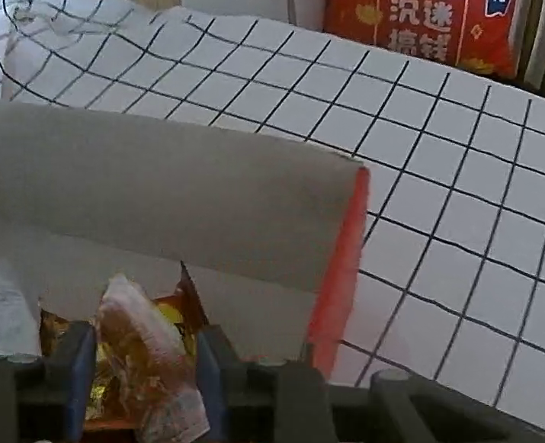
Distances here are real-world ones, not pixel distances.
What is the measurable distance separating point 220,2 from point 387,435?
0.64 meters

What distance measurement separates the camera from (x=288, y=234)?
29.5 centimetres

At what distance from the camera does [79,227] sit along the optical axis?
0.35 meters

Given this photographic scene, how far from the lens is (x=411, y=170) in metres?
0.39

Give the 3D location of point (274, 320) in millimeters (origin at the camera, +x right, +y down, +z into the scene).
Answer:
(2, 55, 316)

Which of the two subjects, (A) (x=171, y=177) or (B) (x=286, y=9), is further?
(B) (x=286, y=9)

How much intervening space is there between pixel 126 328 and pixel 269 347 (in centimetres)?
17.5

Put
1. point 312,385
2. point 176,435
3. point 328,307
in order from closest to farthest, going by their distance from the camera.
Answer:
point 312,385, point 176,435, point 328,307

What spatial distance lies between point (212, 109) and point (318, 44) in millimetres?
128

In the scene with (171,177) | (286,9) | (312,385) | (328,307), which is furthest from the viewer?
(286,9)

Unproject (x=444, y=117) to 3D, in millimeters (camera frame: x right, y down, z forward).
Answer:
(138, -79, 427)

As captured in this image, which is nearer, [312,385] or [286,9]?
[312,385]

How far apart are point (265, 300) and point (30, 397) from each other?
0.24m

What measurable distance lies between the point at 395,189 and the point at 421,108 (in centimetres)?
9.2

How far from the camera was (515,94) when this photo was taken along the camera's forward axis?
0.44 metres

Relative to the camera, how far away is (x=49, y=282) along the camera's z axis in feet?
1.10

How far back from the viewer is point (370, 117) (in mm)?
429

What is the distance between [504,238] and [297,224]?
0.15m

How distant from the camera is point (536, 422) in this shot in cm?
26.9

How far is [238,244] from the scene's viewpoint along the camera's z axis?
31.5cm

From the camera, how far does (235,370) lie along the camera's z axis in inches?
3.97

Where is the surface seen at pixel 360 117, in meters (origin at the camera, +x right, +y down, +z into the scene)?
(0.069, -0.079, 0.431)

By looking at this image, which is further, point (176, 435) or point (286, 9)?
point (286, 9)
